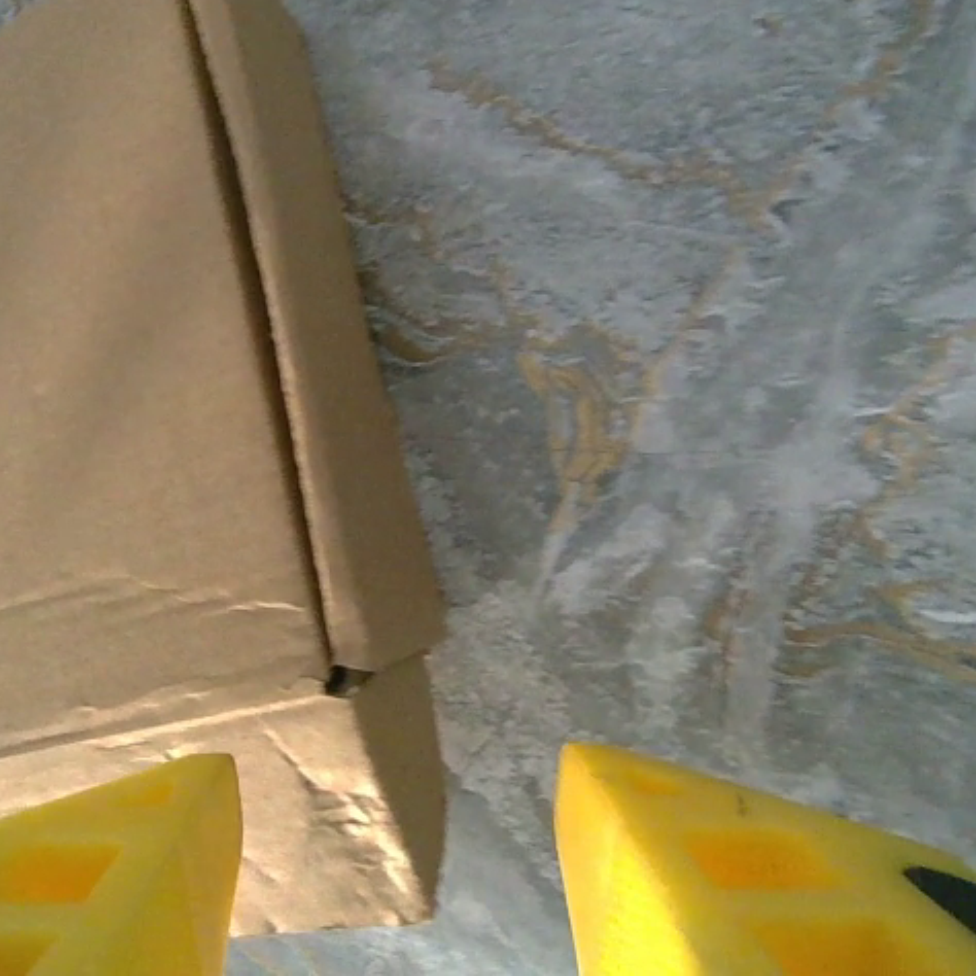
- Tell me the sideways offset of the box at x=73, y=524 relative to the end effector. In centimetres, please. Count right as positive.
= -5.8
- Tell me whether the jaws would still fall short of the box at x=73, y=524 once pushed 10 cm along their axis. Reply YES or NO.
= NO.
